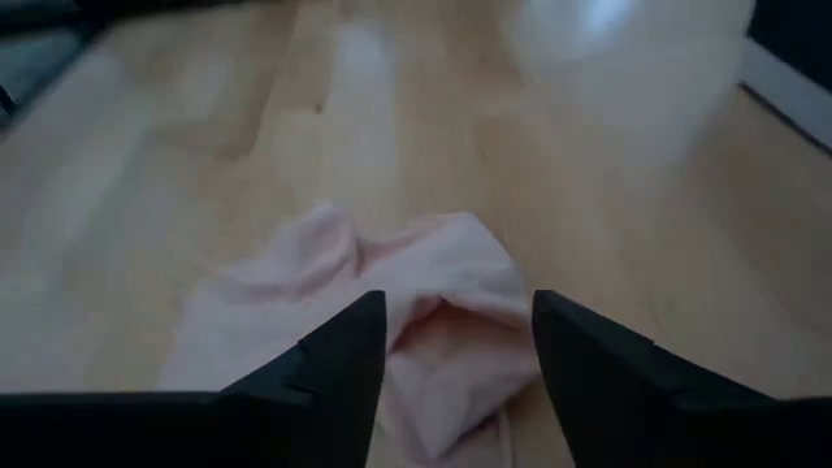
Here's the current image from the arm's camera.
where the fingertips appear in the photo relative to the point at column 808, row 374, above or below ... above
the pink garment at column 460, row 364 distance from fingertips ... 4.4 cm
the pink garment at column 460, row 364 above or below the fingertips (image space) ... below
